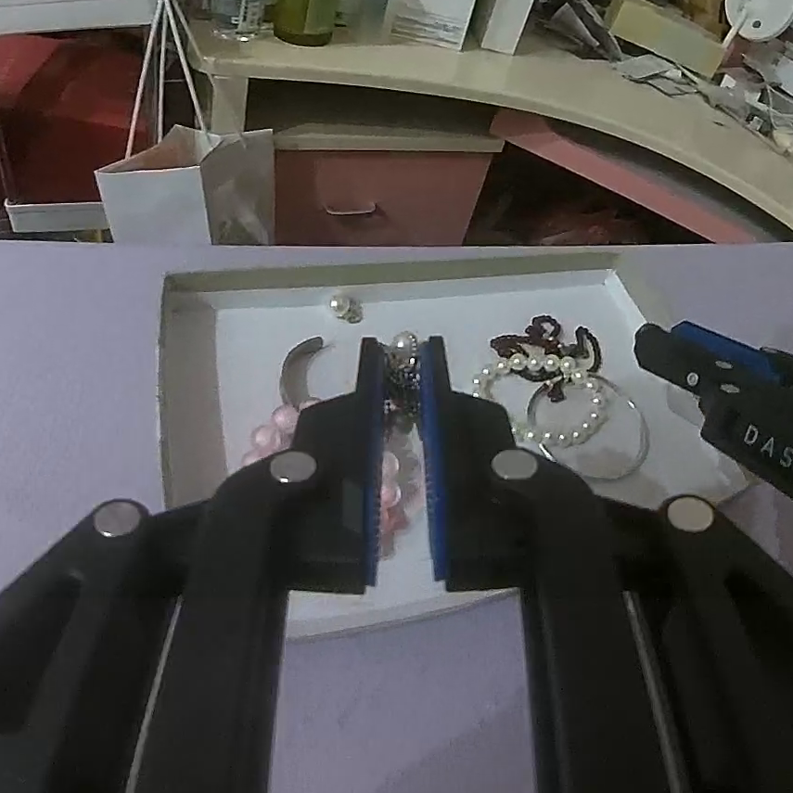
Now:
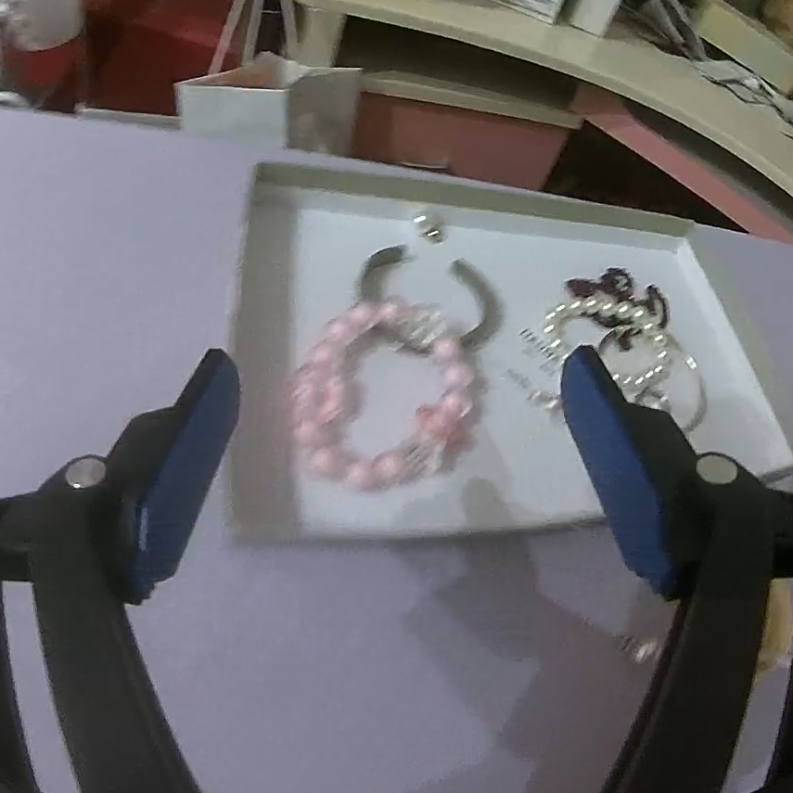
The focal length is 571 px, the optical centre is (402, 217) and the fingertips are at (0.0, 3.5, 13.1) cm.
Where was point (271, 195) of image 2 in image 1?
[186, 301]
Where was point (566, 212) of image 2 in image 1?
[484, 268]
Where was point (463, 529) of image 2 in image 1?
[406, 615]
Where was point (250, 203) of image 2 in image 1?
[164, 319]
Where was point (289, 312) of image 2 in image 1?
[217, 422]
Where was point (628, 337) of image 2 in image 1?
[560, 387]
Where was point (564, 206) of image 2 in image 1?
[481, 261]
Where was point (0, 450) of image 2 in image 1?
out of view
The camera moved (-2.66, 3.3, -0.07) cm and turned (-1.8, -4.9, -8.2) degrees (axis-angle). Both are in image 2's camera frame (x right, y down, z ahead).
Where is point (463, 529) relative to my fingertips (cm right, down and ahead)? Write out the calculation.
Match in image 1: (406, 615)
Lens distortion: too large to triangulate
Depth ≈ 19.0 cm
Right of the camera ≈ 2.3 cm
Down from the camera ≈ 11.7 cm
Offset = (right, down, depth) - fingertips = (2.3, 11.7, 19.0) - (0.0, 3.5, 13.1) = (2.3, 8.2, 5.9) cm
Between the fingers? no
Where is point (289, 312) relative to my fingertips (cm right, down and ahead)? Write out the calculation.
Match in image 1: (217, 422)
Lens distortion: too large to triangulate
Depth ≈ 25.9 cm
Right of the camera = (x - centre x) * depth / focal length = (289 - 402) * 25.9 / 571 = -5.1 cm
Down from the camera = (y - centre y) * depth / focal length = (312 - 217) * 25.9 / 571 = 4.3 cm
Offset = (right, down, depth) - fingertips = (-5.1, 4.3, 25.9) - (0.0, 3.5, 13.1) = (-5.1, 0.8, 12.8) cm
Between the fingers? no
